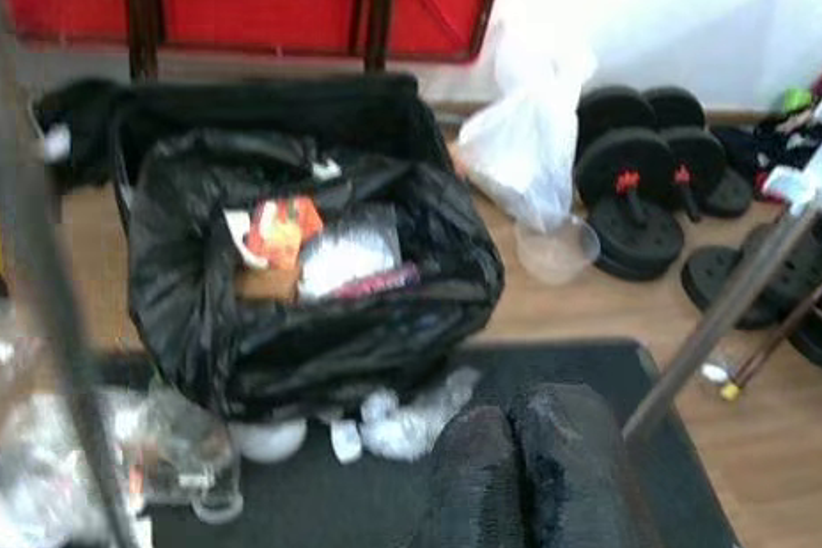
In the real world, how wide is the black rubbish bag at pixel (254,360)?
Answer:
Something like 49.4 centimetres.
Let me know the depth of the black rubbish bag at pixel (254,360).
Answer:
That's 91.6 centimetres.
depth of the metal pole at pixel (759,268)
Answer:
It's roughly 51.6 centimetres from the lens.
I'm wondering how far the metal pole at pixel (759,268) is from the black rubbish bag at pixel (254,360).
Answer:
Roughly 64.6 centimetres in a straight line.
